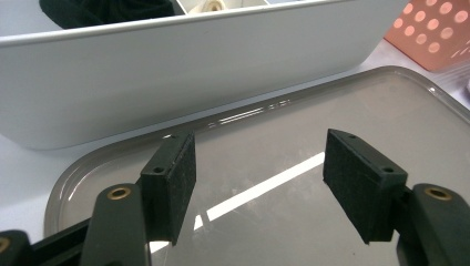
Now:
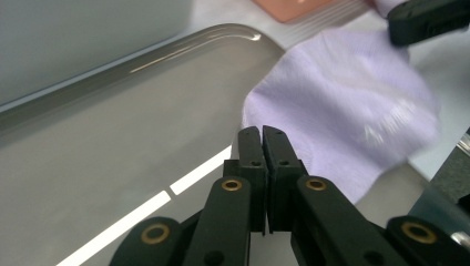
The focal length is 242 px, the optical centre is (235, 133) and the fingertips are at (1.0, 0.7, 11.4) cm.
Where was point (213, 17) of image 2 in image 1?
[375, 60]
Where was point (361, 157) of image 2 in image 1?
out of view
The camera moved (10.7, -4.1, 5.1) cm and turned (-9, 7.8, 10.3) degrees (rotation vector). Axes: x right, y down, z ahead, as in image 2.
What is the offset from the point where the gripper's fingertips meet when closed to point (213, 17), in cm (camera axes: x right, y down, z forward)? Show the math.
Same point in image 1: (375, 60)
Lens distortion: small
Corrected for the turn = (375, 60) rotated by (9, -7.8, -10.3) degrees = (324, 1)
Shift in x = 324 - 213 = 111 px
Pixels from centre = 324 - 235 = 89 px
Depth = (focal length * move right - pixels from centre * move ahead) / shift = (242 * 10.7 - 89 * 5.1) / 111 = (2589.4 - 453.9) / 111 = 2135.5 / 111 = 19.2 cm
Right of the camera = (x - centre x) * depth / focal length = (213 - 235) * 19.2 / 242 = -1.7 cm
Down from the camera = (y - centre y) * depth / focal length = (17 - 133) * 19.2 / 242 = -9.2 cm
Offset = (right, down, depth) - fingertips = (-1.7, -9.2, 19.2) - (1.0, 0.7, 11.4) = (-2.7, -9.9, 7.8) cm
Between the fingers? no
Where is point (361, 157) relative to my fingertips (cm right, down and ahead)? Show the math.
Same point in image 1: out of view, so can't triangulate
Estimated depth ≈ 12.7 cm
Right of the camera = (x - centre x) * depth / focal length = (361 - 235) * 12.7 / 242 = 6.6 cm
Down from the camera = (y - centre y) * depth / focal length = (157 - 133) * 12.7 / 242 = 1.3 cm
Offset = (right, down, depth) - fingertips = (6.6, 1.3, 12.7) - (1.0, 0.7, 11.4) = (5.6, 0.6, 1.3) cm
Between the fingers? no
